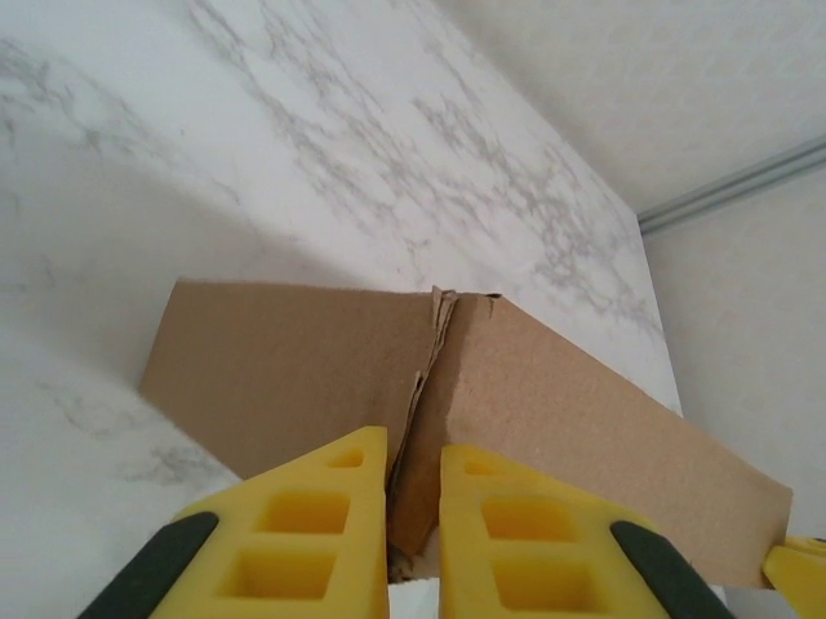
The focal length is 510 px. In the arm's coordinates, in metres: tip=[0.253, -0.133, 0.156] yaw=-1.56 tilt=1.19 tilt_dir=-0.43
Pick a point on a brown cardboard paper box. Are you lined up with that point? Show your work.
Brown cardboard paper box: pixel (265, 370)
Going straight down, the gripper lands at: (416, 464)
Offset right in the picture ≈ -0.004 m
Offset up in the picture ≈ 0.031 m
Picture right, in the arm's axes = (cos(yaw), sin(yaw)) = (cos(-1.56), sin(-1.56)) = (0.011, -1.000)
Picture up, in the arm's axes = (-sin(yaw), cos(yaw)) = (1.000, 0.011)
Move = offset right · picture right + offset up · picture up = -0.004 · (0.011, -1.000) + 0.031 · (1.000, 0.011) = (0.031, 0.004) m
Target = tip + move = (0.253, -0.133) + (0.031, 0.004) = (0.284, -0.129) m
Distance to move = √(0.031² + 0.004²) = 0.031 m
Lined up (within 0.02 m)? 0.031 ≥ 0.02, so no
